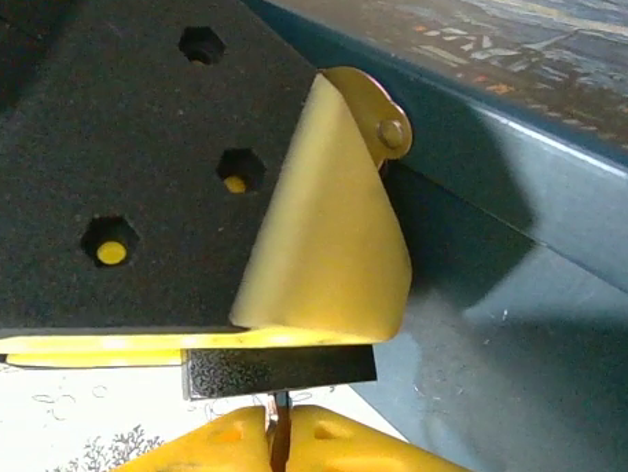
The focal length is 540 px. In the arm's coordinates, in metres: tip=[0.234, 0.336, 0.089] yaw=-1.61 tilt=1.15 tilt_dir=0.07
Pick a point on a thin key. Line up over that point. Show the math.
Thin key: pixel (278, 402)
Where the gripper would land: (278, 436)
Gap right in the picture ≈ 0.002 m
Gap up in the picture ≈ 0.003 m
Picture right, in the arm's axes = (cos(yaw), sin(yaw)) = (cos(-1.61), sin(-1.61)) = (-0.039, -0.999)
Picture up, in the arm's axes = (-sin(yaw), cos(yaw)) = (0.999, -0.039)
Move = gap right * picture right + gap up * picture up = 0.002 * (-0.039, -0.999) + 0.003 * (0.999, -0.039) = (0.003, -0.002) m
Goal = tip + move = (0.234, 0.336) + (0.003, -0.002) = (0.237, 0.334) m
Length of the move = sqrt(0.003^2 + (-0.002)^2) = 0.004 m
Already lined up (within 0.02 m)? 0.004 < 0.02, so yes
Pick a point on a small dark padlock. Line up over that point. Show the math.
Small dark padlock: pixel (283, 370)
Where the gripper would land: (278, 436)
Gap right in the picture ≈ 0.005 m
Gap up in the picture ≈ 0.005 m
Picture right, in the arm's axes = (cos(yaw), sin(yaw)) = (cos(-1.61), sin(-1.61)) = (-0.039, -0.999)
Picture up, in the arm's axes = (-sin(yaw), cos(yaw)) = (0.999, -0.039)
Move = gap right * picture right + gap up * picture up = 0.005 * (-0.039, -0.999) + 0.005 * (0.999, -0.039) = (0.005, -0.005) m
Goal = tip + move = (0.234, 0.336) + (0.005, -0.005) = (0.239, 0.331) m
Length of the move = sqrt(0.005^2 + (-0.005)^2) = 0.007 m
Already lined up (within 0.02 m)? 0.007 < 0.02, so yes
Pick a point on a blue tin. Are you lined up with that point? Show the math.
Blue tin: pixel (543, 68)
Where the gripper would land: (278, 436)
Gap right in the picture ≈ 0.053 m
Gap up in the picture ≈ 0.044 m
Picture right, in the arm's axes = (cos(yaw), sin(yaw)) = (cos(-1.61), sin(-1.61)) = (-0.039, -0.999)
Picture up, in the arm's axes = (-sin(yaw), cos(yaw)) = (0.999, -0.039)
Move = gap right * picture right + gap up * picture up = 0.053 * (-0.039, -0.999) + 0.044 * (0.999, -0.039) = (0.042, -0.055) m
Goal = tip + move = (0.234, 0.336) + (0.042, -0.055) = (0.276, 0.281) m
Length of the move = sqrt(0.042^2 + (-0.055)^2) = 0.069 m
Lined up (within 0.02 m)? 0.069 >= 0.02, so no
